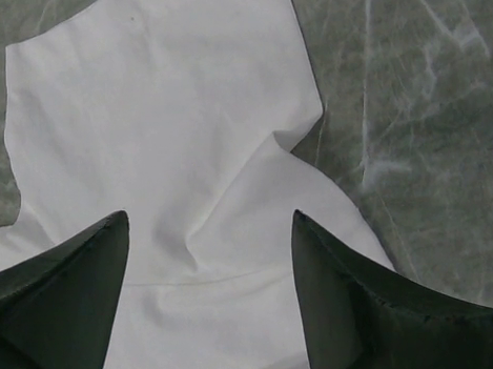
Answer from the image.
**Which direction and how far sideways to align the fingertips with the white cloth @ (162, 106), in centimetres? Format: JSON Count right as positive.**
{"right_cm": -3.1}

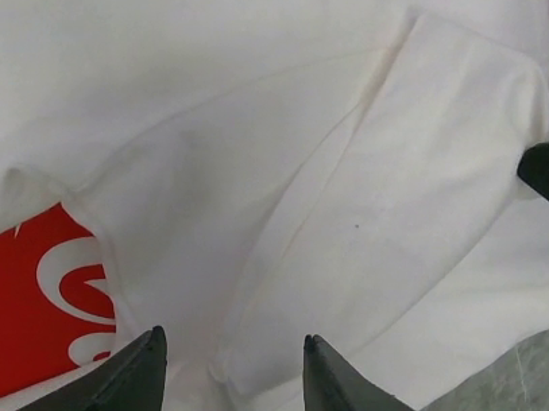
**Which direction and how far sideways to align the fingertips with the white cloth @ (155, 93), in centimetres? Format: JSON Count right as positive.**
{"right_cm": -2.9}

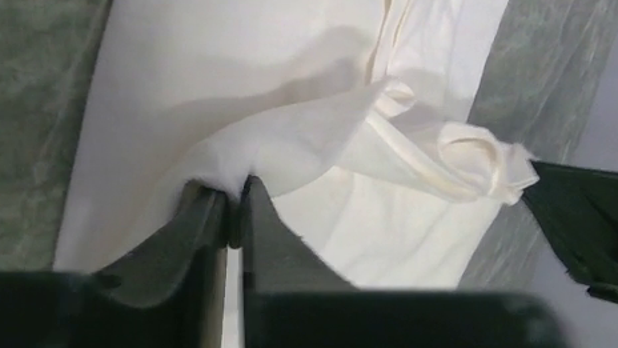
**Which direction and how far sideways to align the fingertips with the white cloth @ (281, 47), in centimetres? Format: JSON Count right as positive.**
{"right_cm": 1.4}

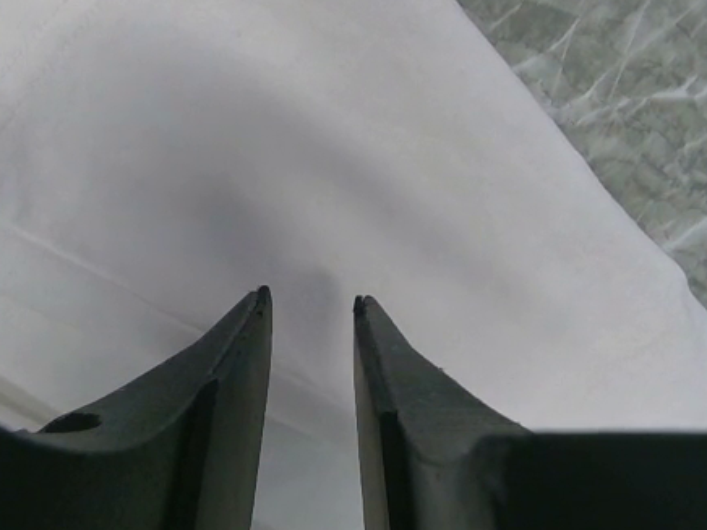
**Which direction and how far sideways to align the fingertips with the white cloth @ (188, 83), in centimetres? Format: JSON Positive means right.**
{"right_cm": -3.0}

